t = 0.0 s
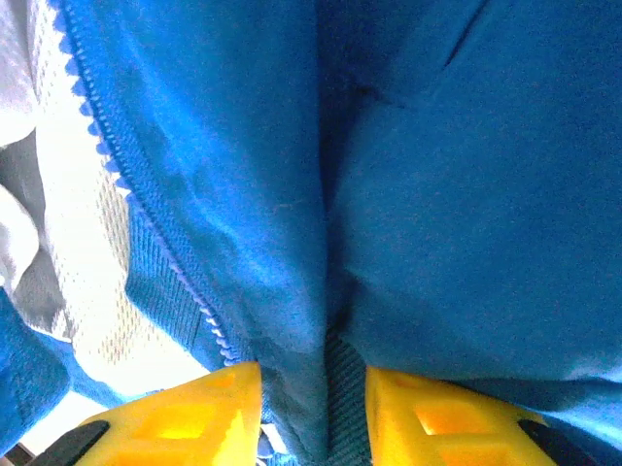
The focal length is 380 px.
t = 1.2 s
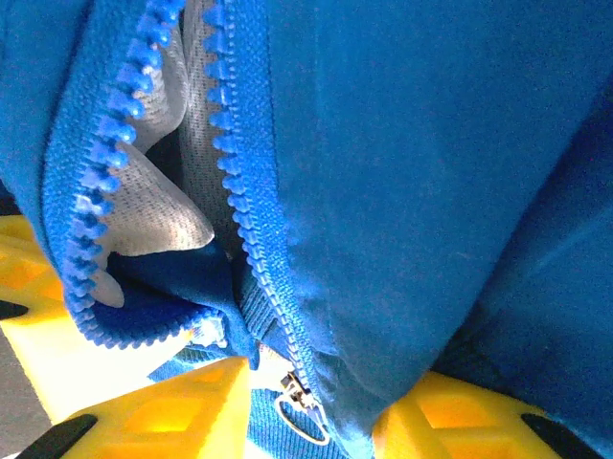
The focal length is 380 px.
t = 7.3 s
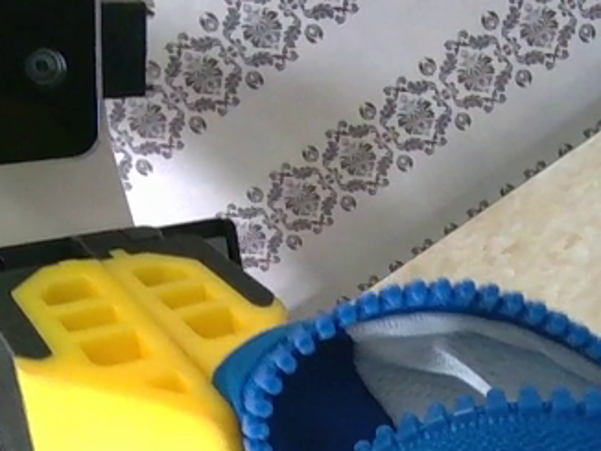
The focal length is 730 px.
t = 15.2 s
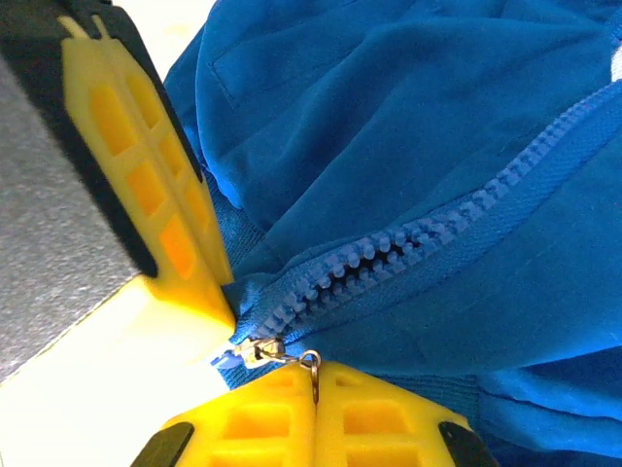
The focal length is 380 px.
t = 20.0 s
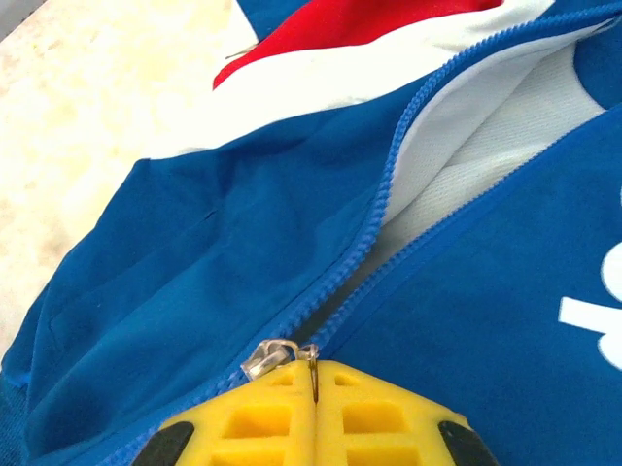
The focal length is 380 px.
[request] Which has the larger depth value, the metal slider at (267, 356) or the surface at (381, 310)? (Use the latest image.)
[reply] The surface at (381, 310).
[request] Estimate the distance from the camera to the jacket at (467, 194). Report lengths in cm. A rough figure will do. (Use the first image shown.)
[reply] 6 cm.
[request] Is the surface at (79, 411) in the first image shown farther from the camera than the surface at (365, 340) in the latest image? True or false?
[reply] True.
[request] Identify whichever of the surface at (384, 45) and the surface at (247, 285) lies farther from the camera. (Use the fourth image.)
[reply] The surface at (384, 45).
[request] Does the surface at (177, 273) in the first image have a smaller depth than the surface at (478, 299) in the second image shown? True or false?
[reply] False.
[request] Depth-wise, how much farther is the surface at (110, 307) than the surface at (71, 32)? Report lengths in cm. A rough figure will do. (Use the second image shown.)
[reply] 3 cm.
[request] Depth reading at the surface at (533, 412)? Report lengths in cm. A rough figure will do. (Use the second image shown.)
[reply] 6 cm.
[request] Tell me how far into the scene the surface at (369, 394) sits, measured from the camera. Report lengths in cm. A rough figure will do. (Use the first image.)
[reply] 9 cm.
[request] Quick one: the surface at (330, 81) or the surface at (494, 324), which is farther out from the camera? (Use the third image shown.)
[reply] The surface at (330, 81).
